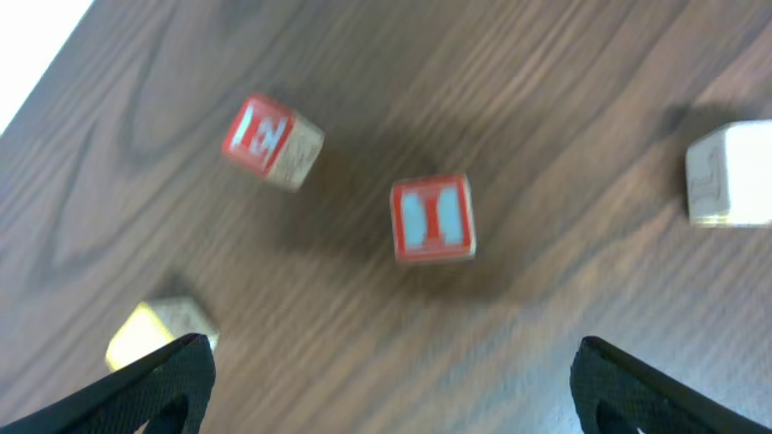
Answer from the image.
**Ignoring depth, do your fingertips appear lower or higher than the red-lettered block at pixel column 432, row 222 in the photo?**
lower

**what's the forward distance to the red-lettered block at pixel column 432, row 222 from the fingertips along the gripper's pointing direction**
6.3 centimetres

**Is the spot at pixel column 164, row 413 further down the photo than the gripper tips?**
yes

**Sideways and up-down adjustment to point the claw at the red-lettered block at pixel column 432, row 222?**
right: 1.7 centimetres / up: 0.5 centimetres

